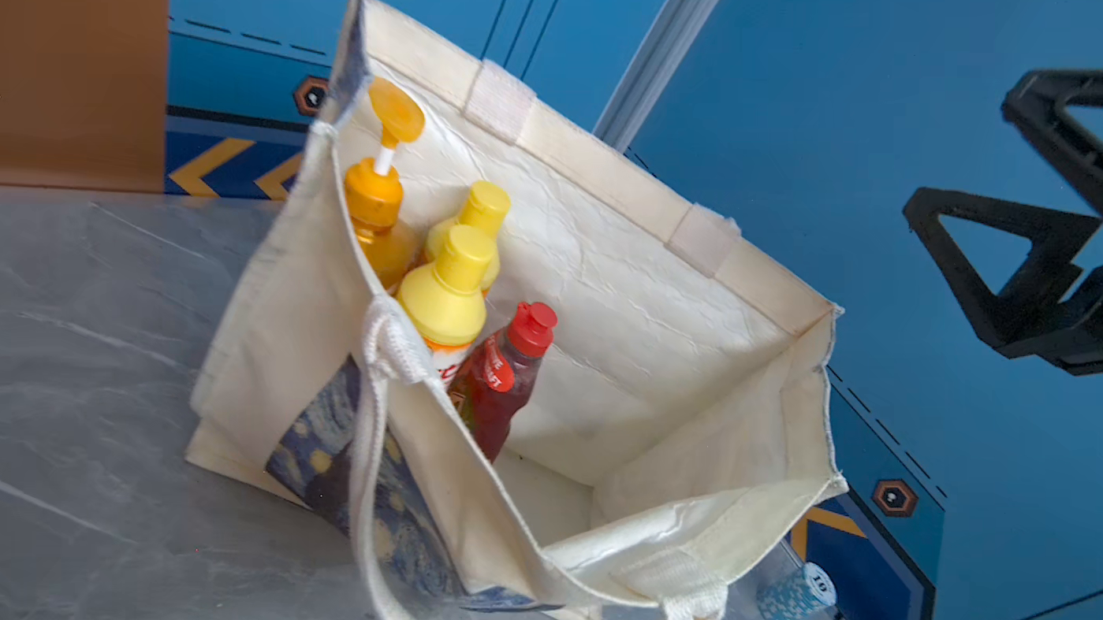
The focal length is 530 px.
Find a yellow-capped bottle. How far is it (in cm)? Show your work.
Pixel: (438, 290)
Endpoints: (405, 275), (484, 320)
Apparent size = √((484 − 405)² + (320 − 275)²) = 91 px
Real size ≈ 5.3 cm
Distance from the camera = focal length × real size / apparent size = 530 × 5.3 / 91 = 30.9 cm
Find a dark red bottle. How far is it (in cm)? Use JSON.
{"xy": [496, 376], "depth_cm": 36.5}
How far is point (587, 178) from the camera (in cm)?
36.2
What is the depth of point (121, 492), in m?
0.36
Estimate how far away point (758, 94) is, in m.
0.69
